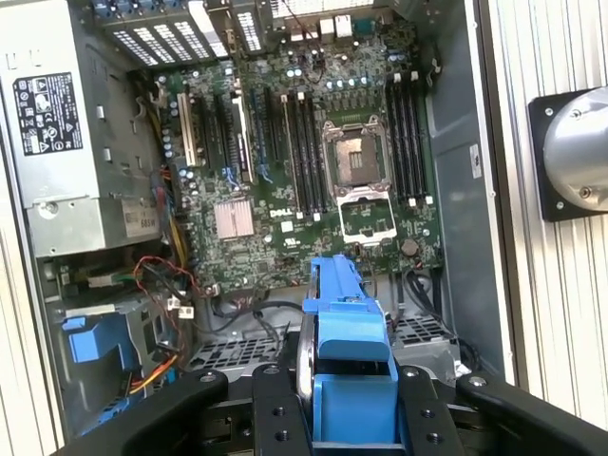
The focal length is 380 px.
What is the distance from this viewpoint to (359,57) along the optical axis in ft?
1.49

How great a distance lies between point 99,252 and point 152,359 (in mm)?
132

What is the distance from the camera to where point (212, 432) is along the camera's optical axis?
0.338 feet

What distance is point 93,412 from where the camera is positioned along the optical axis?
1.226ft

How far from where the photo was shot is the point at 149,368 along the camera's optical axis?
13.24 inches

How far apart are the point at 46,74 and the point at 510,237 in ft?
1.36

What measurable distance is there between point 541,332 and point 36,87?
62.9 cm

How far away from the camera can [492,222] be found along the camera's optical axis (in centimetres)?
32.4

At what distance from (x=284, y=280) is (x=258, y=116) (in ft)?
0.67

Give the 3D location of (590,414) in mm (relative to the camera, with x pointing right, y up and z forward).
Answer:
(386, -244, 501)

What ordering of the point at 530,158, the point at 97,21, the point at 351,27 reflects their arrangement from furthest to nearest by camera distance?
the point at 530,158, the point at 351,27, the point at 97,21

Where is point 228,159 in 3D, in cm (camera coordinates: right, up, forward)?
(-9.1, 9.0, 45.8)

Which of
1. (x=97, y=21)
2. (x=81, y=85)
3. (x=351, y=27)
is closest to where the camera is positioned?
(x=81, y=85)

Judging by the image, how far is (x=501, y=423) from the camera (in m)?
0.10

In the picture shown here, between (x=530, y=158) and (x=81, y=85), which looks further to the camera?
(x=530, y=158)

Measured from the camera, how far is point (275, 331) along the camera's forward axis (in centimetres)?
48.7

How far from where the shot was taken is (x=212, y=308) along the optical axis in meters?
0.48

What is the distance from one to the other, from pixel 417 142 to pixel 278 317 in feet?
0.92

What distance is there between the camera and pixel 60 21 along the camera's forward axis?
1.010ft

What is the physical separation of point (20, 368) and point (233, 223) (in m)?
0.36

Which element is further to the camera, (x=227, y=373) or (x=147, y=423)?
(x=227, y=373)

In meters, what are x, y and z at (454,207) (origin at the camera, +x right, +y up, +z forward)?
(0.168, 0.029, 0.418)

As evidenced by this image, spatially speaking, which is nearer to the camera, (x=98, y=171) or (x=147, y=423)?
(x=147, y=423)
